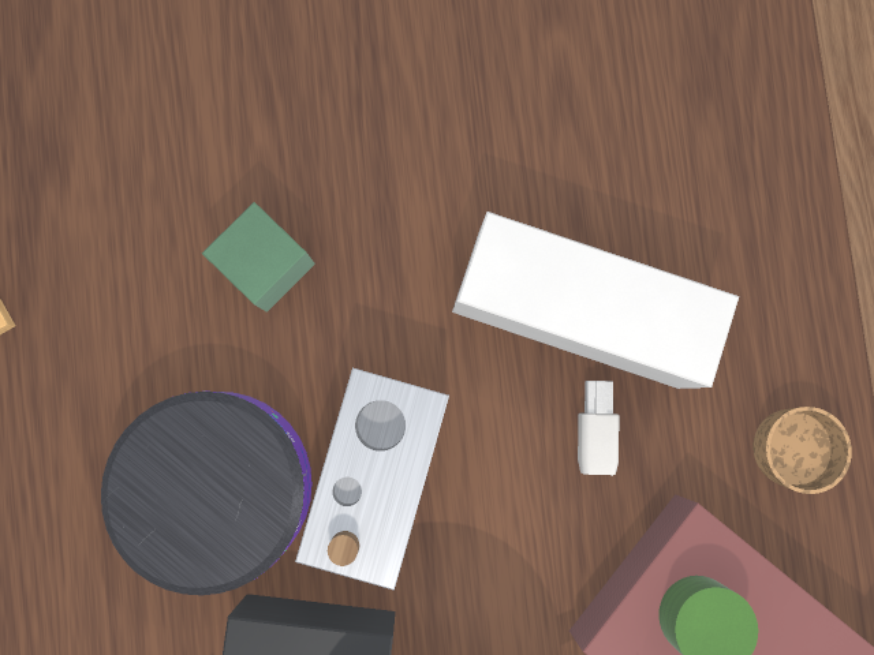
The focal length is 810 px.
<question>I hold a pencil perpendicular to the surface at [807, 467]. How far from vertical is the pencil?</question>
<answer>~0°</answer>
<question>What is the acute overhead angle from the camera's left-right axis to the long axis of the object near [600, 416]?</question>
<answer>~88°</answer>
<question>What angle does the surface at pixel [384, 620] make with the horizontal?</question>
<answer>~90°</answer>
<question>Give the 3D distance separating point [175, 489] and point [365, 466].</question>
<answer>~80 millimetres</answer>
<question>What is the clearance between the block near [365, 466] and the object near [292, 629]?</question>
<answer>~19 millimetres</answer>
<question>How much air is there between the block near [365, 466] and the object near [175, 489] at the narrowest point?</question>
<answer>~4 millimetres</answer>
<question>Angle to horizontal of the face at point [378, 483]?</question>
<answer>~0°</answer>
